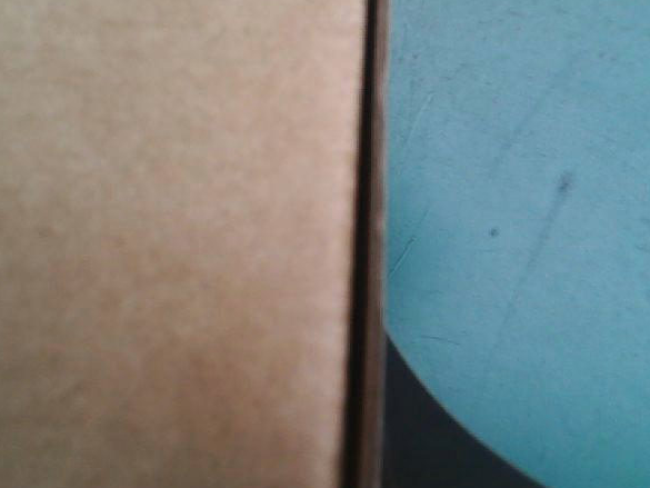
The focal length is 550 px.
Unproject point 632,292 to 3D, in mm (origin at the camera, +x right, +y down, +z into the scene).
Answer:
(137, 22, 248)

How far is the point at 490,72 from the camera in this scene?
24.1cm

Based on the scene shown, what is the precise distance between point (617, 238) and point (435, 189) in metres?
0.083

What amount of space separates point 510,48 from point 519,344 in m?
0.133

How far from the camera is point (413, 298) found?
0.833 ft

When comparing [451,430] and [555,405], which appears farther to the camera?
[555,405]

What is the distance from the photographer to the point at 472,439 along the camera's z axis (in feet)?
0.250

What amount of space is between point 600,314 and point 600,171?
2.51 inches

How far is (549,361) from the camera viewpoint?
0.253 meters

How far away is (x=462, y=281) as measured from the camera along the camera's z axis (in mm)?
252

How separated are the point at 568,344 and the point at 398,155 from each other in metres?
0.115

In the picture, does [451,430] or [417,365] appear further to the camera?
[417,365]

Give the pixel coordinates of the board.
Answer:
[167,238]

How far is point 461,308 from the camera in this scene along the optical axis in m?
0.253

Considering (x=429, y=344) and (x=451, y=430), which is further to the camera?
(x=429, y=344)

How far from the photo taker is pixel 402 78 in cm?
24.4

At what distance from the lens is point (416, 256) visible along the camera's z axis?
252mm

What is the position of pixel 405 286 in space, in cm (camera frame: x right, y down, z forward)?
(3.7, 1.9, 25.3)
